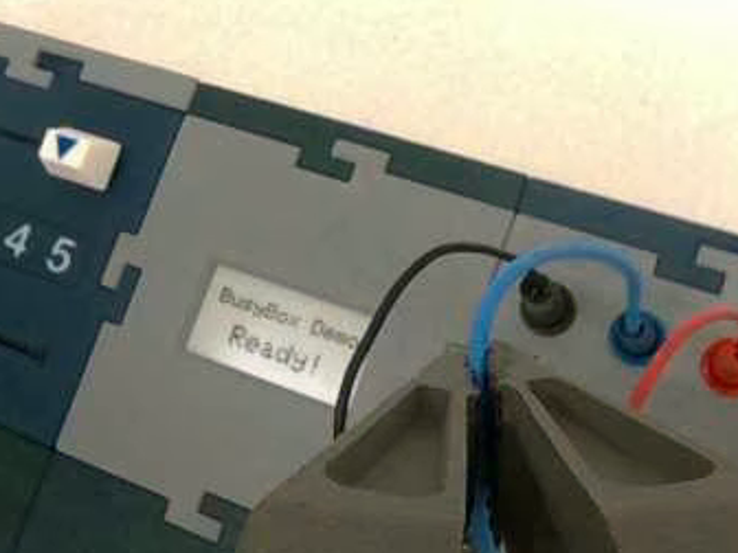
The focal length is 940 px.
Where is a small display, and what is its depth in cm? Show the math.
Position in the image: (273, 325)
Edges: (201, 305), (351, 361)
Apparent span = sqrt((351 - 201)^2 + (361 - 305)^2) = 160 px
Real span: about 4.5 cm
Depth = focal length * real span / apparent span = 940 * 4.5 / 160 = 26.4 cm
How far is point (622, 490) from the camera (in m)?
0.088
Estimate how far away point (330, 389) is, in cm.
24.1
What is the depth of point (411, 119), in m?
0.339
